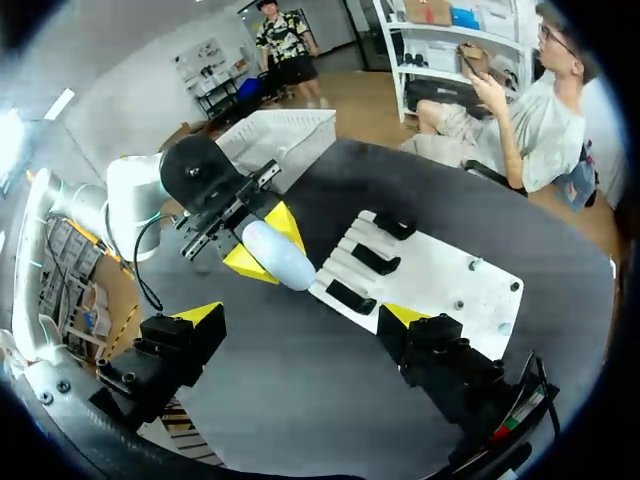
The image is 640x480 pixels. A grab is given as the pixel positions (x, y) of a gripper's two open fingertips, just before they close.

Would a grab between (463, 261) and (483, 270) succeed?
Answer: Yes

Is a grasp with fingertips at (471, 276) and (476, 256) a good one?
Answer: No

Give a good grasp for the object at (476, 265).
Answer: [[468, 256], [479, 275]]

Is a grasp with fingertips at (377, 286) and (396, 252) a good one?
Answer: Yes

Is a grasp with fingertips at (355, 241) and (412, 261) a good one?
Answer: No

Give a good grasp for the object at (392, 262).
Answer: [[367, 277], [382, 252]]

